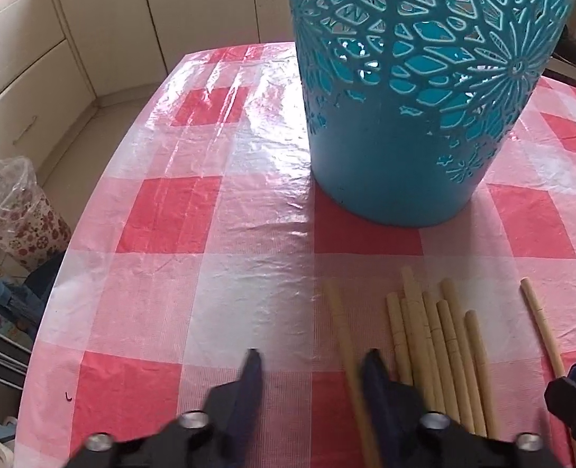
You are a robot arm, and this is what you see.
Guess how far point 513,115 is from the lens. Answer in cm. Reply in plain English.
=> Depth: 10.6 centimetres.
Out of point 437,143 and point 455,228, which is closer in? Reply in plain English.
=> It's point 437,143.
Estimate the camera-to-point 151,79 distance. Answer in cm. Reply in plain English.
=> It's about 112.0 centimetres away.
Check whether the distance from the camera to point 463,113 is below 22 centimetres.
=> yes
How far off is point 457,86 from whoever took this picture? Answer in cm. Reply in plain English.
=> The camera is 9.0 centimetres from point 457,86.
